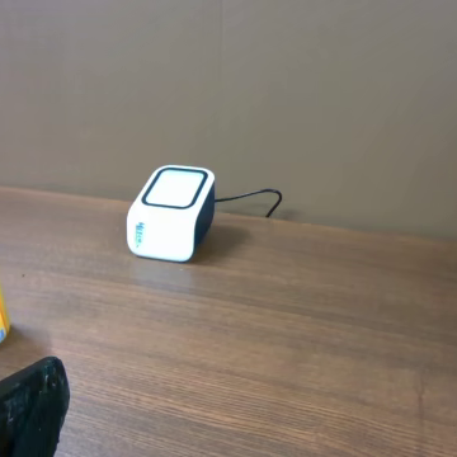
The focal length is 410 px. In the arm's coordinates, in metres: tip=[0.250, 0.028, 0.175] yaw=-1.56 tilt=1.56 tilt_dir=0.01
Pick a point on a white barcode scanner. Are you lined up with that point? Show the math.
White barcode scanner: at (170, 216)
Going straight down, the gripper lands: below the picture
Error right in the picture ≈ -0.116 m
Error up in the picture ≈ 0.392 m
Picture right, in the arm's axes = (cos(yaw), sin(yaw)) = (cos(-1.56), sin(-1.56)) = (0.011, -1.000)
Picture up, in the arm's axes = (-sin(yaw), cos(yaw)) = (1.000, 0.011)
Move = error right · picture right + error up · picture up = -0.116 · (0.011, -1.000) + 0.392 · (1.000, 0.011) = (0.391, 0.120) m
Target = tip + move = (0.250, 0.028) + (0.391, 0.120) = (0.641, 0.148) m
Length of the move = √(0.391² + 0.120²) = 0.409 m
Lined up (within 0.02 m)? 0.409 ≥ 0.02, so no
